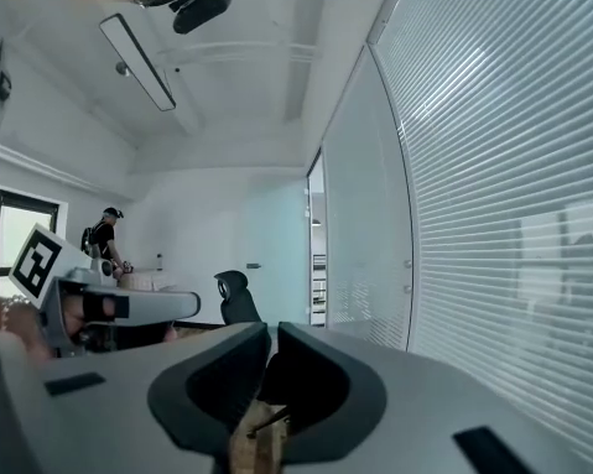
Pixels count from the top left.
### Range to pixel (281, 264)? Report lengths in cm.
274.8 cm.

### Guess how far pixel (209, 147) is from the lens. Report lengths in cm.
274.4 cm.

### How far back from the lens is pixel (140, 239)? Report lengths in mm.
2478 mm.

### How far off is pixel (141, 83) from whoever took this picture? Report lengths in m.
1.129 m.

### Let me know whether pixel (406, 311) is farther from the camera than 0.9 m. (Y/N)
N.

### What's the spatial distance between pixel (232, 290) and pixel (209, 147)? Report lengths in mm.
2716 mm.

